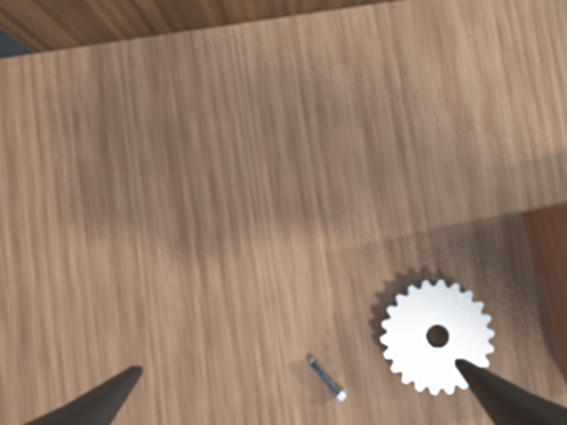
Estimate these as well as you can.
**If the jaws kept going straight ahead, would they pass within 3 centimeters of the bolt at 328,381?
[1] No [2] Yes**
1

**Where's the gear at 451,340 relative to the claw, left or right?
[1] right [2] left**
1

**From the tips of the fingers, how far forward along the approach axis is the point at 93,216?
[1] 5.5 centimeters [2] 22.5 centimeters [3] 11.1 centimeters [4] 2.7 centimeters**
3

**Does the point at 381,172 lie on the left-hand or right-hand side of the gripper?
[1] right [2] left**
1

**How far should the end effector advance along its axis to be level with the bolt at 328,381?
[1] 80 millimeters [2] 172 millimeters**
1

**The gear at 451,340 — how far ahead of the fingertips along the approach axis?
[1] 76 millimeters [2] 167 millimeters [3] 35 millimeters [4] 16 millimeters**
1

